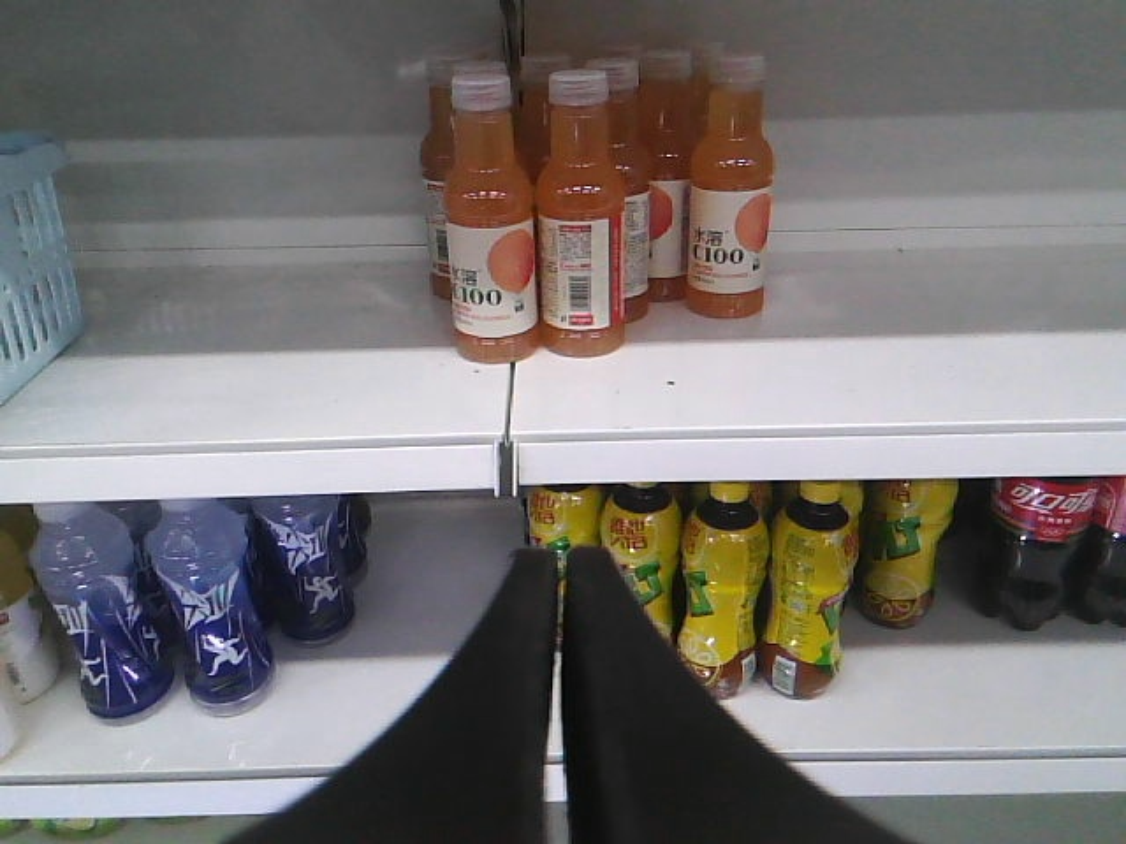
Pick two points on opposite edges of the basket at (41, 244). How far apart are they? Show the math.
Actual span ≈ 16.8 cm
Endpoints: (41, 136), (41, 368)
Apparent span = 368 − 136 = 232 px
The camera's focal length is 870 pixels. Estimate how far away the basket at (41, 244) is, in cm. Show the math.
Distance from the camera = focal length × actual span ÷ apparent span = 870 × 16.8 ÷ 232 = 63.0 cm
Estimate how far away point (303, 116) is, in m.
0.80
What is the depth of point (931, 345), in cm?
65.1
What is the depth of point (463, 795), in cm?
6.3
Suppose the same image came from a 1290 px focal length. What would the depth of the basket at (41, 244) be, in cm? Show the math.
Distance from the camera = focal length × actual span ÷ apparent span = 1290 × 16.8 ÷ 232 = 93.4 cm
